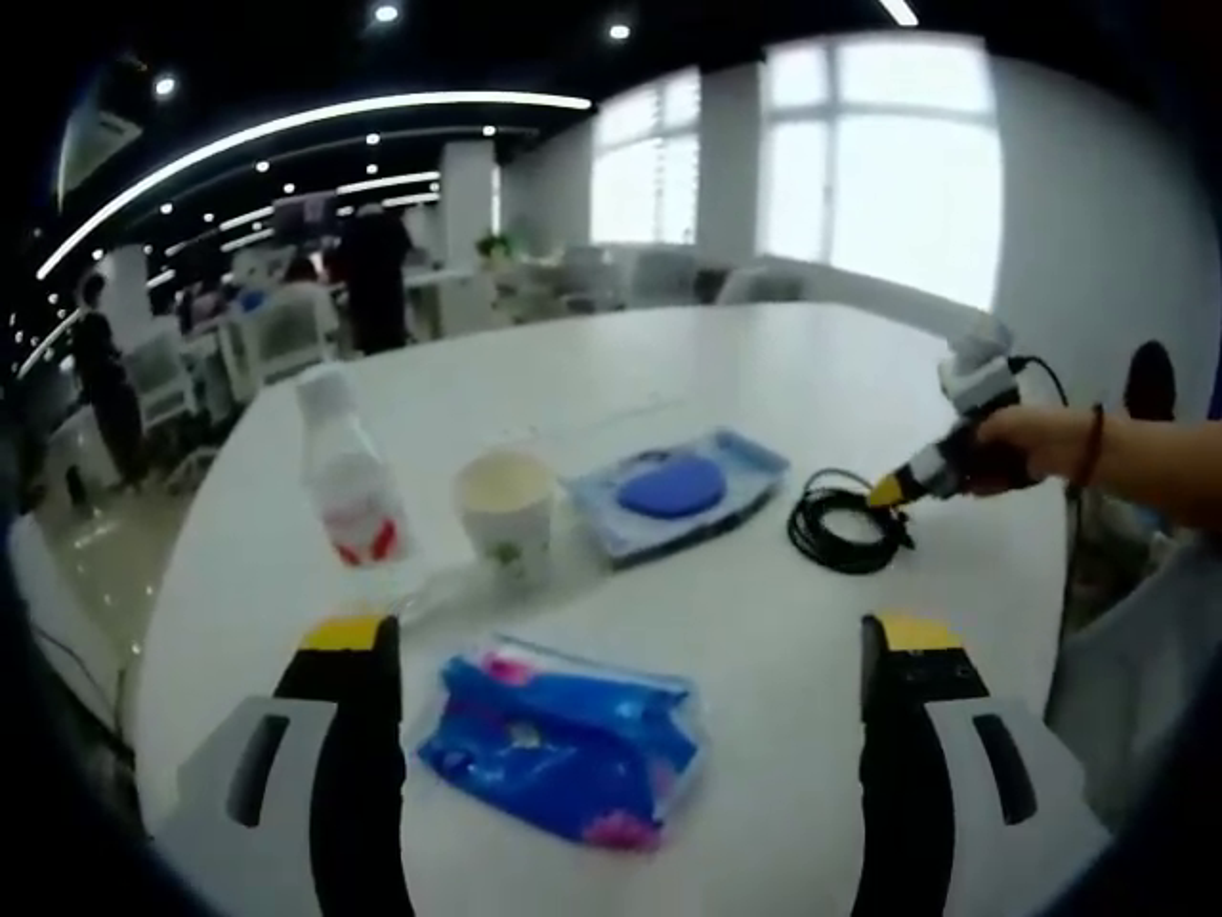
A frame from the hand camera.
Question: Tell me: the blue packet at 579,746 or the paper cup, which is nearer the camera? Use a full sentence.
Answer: Looking at the blue packet at 579,746 and the paper cup, what sits nearer the lens is the blue packet.

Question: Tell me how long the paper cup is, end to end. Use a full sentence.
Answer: The estimate for the length of the paper cup is 91mm.

